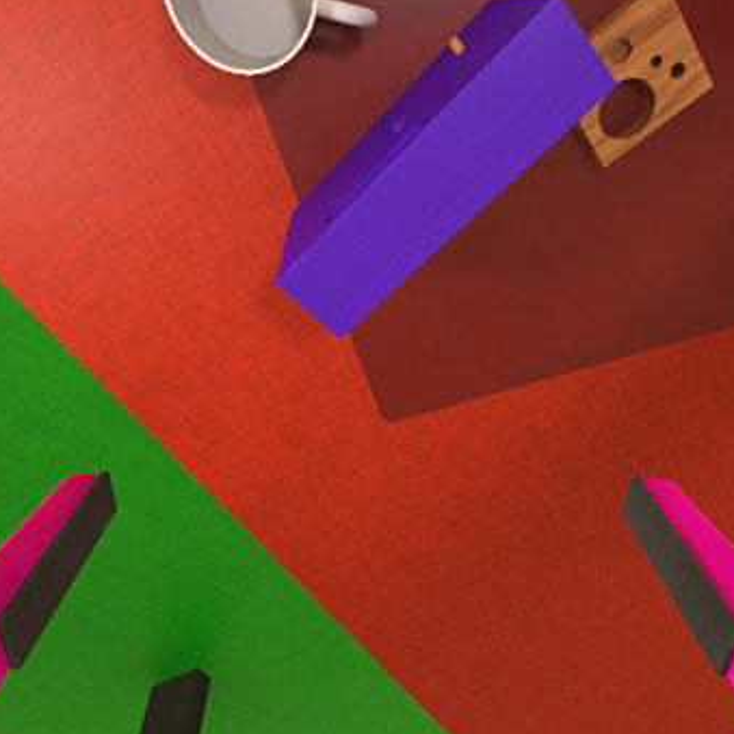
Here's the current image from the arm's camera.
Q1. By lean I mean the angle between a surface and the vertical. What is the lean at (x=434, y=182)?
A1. ~90 degrees

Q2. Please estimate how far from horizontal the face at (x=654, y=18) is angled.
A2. ~0 degrees

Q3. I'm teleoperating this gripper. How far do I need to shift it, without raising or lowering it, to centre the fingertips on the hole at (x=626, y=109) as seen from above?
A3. ~20.2cm

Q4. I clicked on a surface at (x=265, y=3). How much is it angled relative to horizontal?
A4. ~0 degrees

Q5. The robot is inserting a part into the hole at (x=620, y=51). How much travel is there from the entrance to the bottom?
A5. ~0.8cm

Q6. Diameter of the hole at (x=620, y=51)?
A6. ~1.6cm

